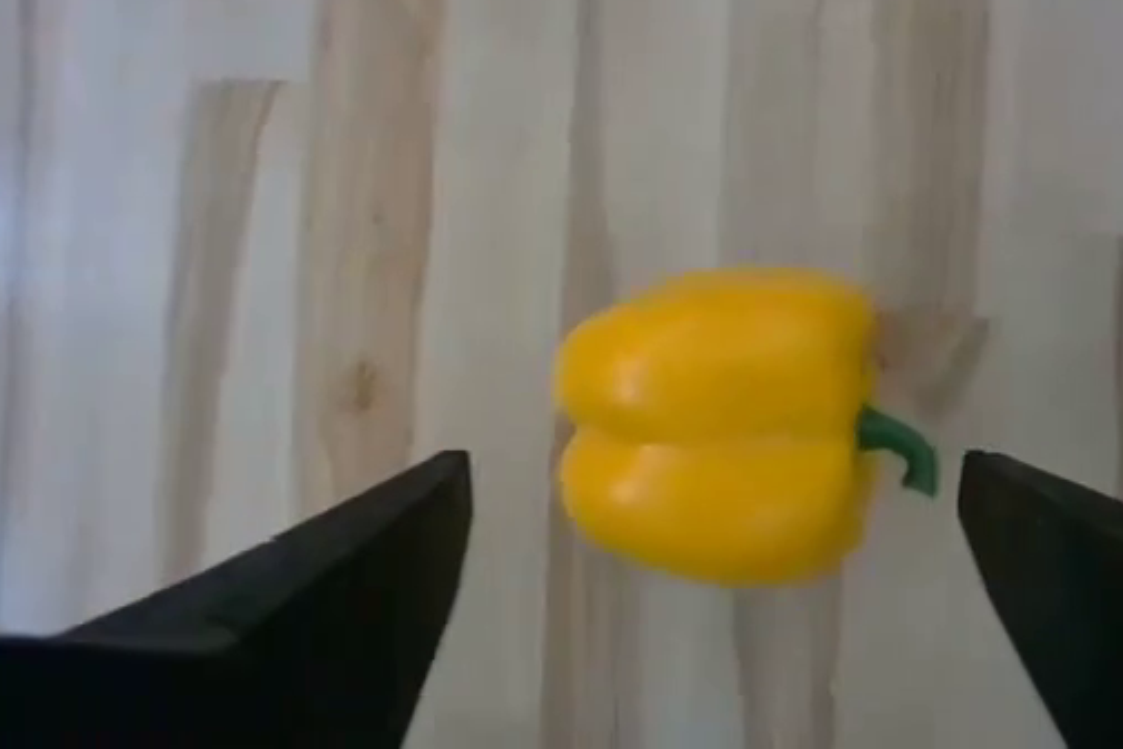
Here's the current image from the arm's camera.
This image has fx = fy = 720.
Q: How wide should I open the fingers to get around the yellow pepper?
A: Approx. 76 mm.
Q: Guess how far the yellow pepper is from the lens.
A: Approx. 153 mm.
